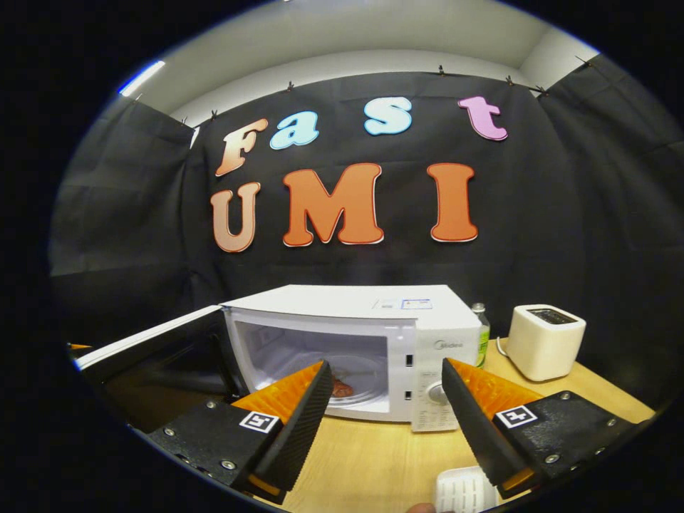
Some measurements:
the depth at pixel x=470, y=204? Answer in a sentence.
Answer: The distance between the camera and pixel x=470, y=204 comes out to 69.1 centimeters.
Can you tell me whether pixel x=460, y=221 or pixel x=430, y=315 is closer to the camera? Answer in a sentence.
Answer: In the comparison between pixel x=460, y=221 and pixel x=430, y=315, the closer to the camera is pixel x=430, y=315.
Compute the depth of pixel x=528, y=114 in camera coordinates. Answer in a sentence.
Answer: In camera coordinates, pixel x=528, y=114 has a depth of 60.0 centimeters.
